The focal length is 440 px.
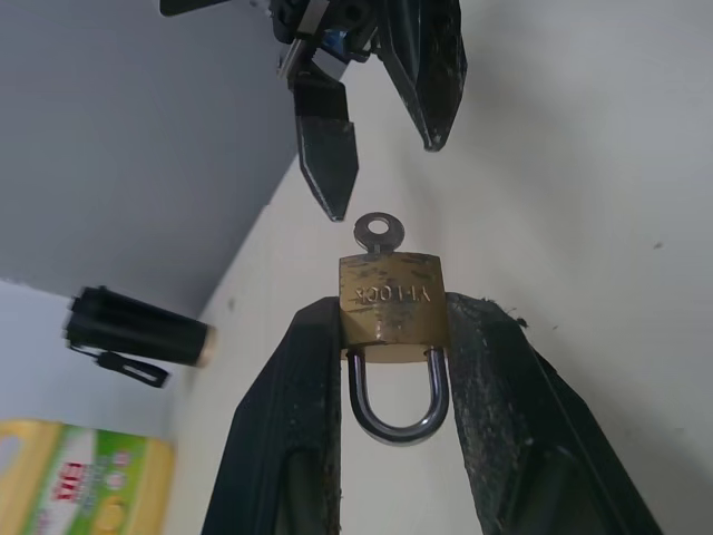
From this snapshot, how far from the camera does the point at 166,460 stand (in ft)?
2.036

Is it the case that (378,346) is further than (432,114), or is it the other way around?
(432,114)

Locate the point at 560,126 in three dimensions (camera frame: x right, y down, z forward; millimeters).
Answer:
(96, -69, 204)

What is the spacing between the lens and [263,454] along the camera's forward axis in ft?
0.193

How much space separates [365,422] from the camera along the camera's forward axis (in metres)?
0.097

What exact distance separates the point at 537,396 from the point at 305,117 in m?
0.164

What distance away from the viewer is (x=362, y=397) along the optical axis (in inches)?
3.83

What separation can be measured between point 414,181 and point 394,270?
21.4 centimetres

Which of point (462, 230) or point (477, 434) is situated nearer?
point (477, 434)

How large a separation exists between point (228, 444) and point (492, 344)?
0.143ft

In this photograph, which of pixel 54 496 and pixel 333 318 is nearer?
pixel 333 318

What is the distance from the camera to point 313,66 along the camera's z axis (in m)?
0.199

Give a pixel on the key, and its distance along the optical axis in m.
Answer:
(379, 234), 0.116 m

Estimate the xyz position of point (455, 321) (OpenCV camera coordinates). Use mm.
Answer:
(20, 10, 91)

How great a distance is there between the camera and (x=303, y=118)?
0.194 meters

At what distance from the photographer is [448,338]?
0.093m

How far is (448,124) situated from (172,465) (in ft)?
2.130

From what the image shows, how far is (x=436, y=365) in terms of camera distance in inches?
3.69
